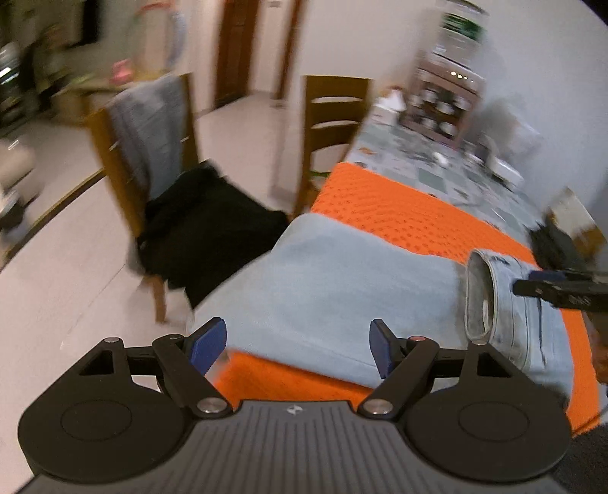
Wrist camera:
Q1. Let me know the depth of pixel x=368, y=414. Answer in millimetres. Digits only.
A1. 57

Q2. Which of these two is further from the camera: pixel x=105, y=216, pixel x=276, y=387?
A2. pixel x=105, y=216

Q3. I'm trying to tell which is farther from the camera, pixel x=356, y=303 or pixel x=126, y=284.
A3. pixel x=126, y=284

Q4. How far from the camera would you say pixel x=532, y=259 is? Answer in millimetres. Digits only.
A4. 568

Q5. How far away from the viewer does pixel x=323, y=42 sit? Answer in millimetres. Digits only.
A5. 1067

